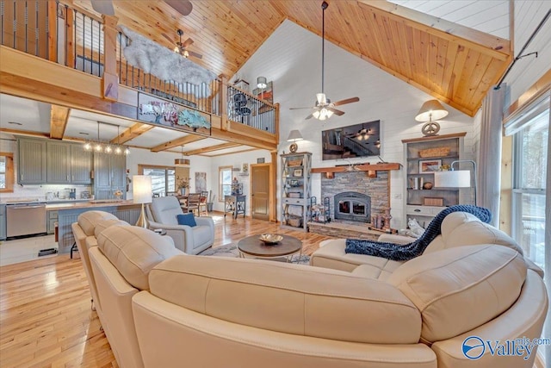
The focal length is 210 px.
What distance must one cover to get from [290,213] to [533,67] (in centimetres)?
472

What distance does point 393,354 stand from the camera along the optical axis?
532 millimetres

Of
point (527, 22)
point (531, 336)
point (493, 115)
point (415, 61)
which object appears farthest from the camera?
point (415, 61)

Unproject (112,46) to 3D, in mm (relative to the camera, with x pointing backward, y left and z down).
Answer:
(-2848, 2255, -1904)

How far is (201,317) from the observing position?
67 cm

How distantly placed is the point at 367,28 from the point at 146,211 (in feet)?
15.9

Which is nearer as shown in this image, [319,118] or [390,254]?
[390,254]

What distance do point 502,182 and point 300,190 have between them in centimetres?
381

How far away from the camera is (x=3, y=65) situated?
7.00 ft

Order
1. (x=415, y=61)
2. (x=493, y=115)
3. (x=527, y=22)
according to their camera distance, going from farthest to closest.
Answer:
1. (x=415, y=61)
2. (x=493, y=115)
3. (x=527, y=22)

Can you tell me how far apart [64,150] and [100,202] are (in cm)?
246

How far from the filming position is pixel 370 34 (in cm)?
364

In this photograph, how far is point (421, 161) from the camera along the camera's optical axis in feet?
12.7

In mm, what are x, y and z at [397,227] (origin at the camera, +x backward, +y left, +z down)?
(-4332, -2562, 905)

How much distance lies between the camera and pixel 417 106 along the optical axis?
13.5 ft

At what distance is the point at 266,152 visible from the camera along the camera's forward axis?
690 centimetres

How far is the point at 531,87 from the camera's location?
160cm

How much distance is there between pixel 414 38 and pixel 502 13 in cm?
99

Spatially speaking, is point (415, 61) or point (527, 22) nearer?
point (527, 22)

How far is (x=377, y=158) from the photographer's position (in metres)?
4.55

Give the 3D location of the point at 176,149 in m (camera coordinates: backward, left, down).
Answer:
(-7.60, 3.64, -1.27)

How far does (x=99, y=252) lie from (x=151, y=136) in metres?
4.99

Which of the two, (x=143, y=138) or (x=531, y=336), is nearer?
(x=531, y=336)
